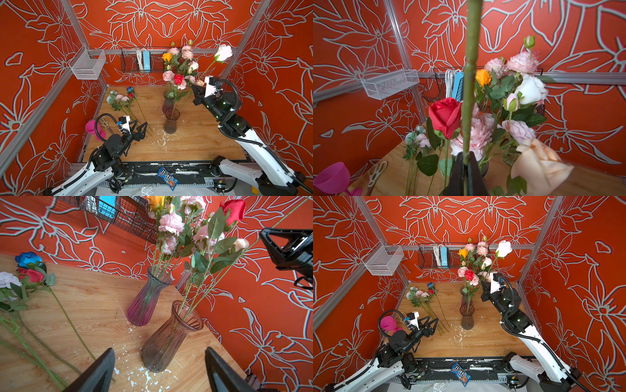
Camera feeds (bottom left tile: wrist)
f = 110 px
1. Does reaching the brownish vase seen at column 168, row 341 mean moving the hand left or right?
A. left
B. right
B
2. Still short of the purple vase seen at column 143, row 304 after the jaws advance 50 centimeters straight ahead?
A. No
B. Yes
A
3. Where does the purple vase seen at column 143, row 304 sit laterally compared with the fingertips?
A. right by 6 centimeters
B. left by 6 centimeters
B
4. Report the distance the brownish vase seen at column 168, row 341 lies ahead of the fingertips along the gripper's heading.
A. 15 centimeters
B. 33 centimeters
A
